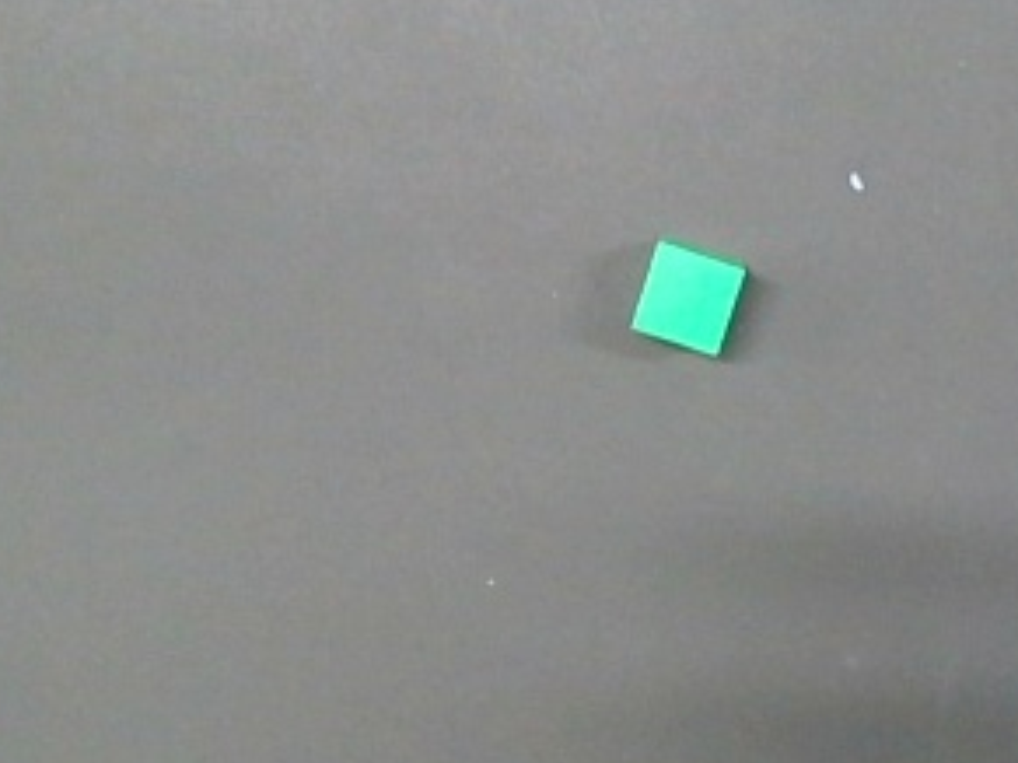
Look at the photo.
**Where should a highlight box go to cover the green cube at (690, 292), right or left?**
right

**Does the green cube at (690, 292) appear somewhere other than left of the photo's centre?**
yes

